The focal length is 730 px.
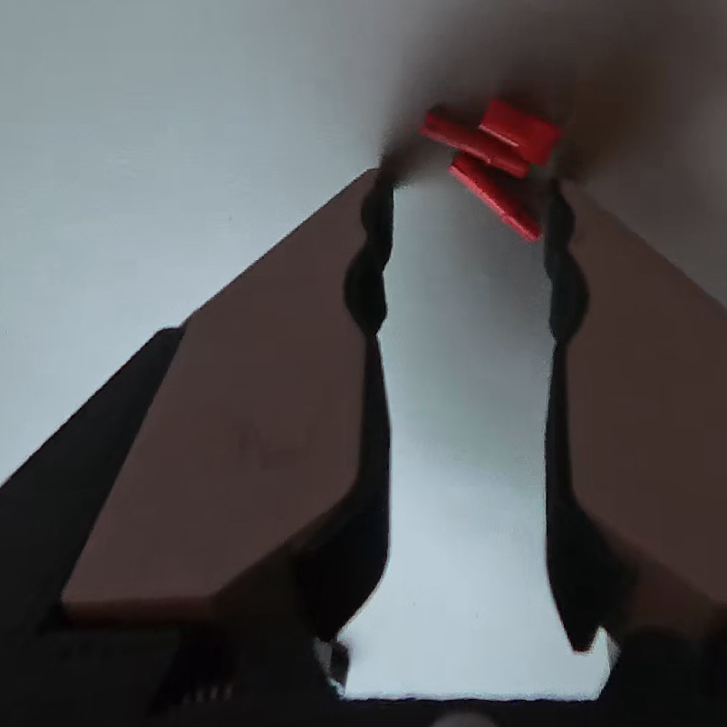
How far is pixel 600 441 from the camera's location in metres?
0.077

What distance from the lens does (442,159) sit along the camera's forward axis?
0.480 ft

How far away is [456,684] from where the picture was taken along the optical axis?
21.1cm

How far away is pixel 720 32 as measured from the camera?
0.126 meters

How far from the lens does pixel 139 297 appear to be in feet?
0.562

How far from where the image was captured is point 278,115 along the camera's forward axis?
148 mm

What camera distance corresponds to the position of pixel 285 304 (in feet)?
0.332

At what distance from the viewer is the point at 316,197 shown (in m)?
0.155

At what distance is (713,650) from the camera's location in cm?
6.4

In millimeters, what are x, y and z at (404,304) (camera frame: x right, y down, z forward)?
(10, -15, 163)
